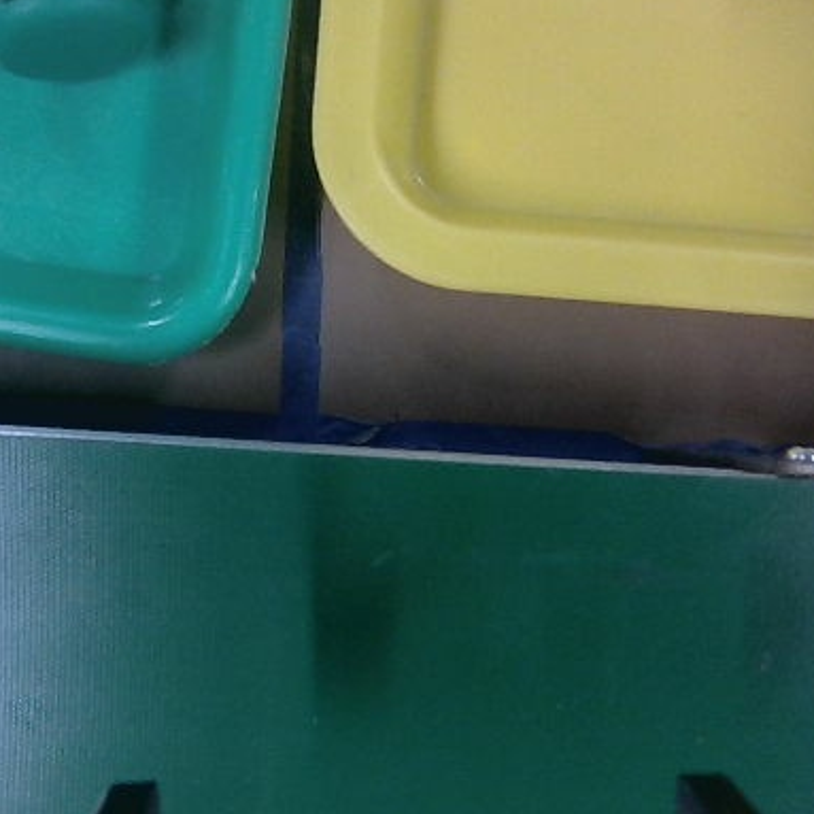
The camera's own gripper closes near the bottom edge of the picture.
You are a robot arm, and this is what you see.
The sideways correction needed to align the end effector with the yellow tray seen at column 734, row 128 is 0.086m right.
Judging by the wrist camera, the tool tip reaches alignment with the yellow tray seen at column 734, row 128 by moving up.
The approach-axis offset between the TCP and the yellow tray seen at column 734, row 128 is 0.102m.
